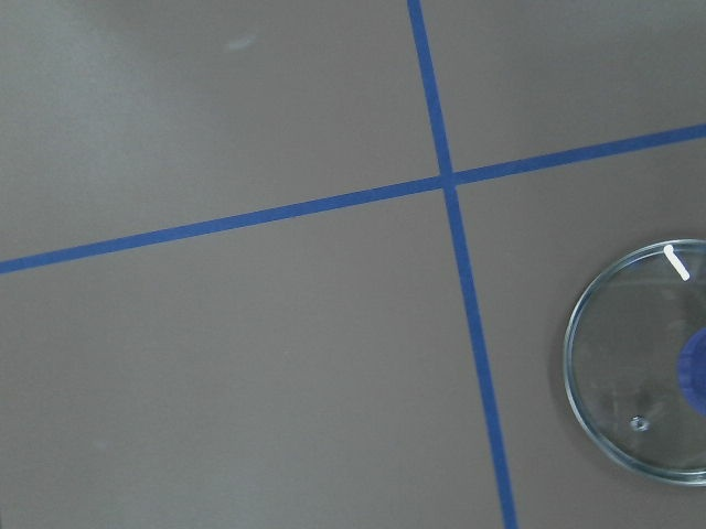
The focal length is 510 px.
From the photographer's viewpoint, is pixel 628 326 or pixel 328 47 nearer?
pixel 628 326

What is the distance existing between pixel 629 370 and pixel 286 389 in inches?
10.28

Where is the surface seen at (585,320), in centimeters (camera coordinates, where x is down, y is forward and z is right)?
(4.0, 38.6, 17.5)

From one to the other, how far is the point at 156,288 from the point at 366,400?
0.194 meters

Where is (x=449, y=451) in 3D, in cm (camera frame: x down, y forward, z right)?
(14.2, 39.3, 7.4)

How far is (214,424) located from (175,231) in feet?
0.522

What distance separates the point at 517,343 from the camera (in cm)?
39.2

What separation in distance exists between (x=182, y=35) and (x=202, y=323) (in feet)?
0.785

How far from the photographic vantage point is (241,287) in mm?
413

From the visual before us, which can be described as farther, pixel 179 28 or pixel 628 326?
pixel 179 28

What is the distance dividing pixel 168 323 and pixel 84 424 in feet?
0.358

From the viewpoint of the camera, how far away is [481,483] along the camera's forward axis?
0.391 meters

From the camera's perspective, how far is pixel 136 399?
16.39 inches

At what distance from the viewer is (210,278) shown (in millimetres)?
415

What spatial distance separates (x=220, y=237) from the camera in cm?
41.6

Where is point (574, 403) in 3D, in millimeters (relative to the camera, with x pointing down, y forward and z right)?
(101, 376, 163)

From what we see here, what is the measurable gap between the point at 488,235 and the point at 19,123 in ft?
1.324

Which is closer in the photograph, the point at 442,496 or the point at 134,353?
the point at 442,496

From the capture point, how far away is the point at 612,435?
38.0 cm

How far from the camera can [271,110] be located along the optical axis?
1.365 feet

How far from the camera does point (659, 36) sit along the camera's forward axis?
1.284 ft
